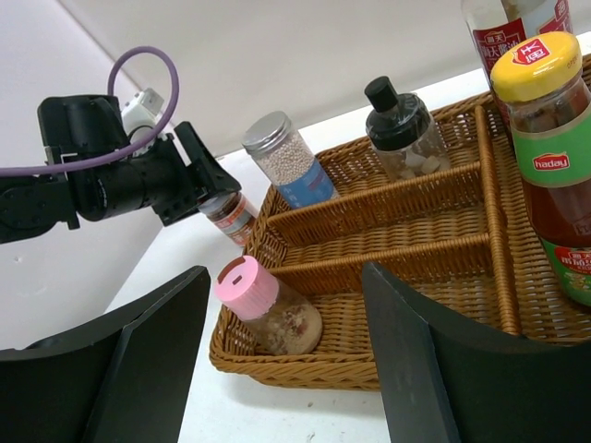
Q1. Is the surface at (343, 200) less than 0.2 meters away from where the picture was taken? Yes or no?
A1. no

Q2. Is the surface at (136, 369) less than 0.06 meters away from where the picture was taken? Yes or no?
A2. no

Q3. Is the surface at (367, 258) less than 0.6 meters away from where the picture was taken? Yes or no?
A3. yes

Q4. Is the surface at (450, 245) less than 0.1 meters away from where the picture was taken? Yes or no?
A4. no

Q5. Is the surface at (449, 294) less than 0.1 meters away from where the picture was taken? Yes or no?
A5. no

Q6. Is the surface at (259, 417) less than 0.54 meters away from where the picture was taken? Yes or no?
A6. yes

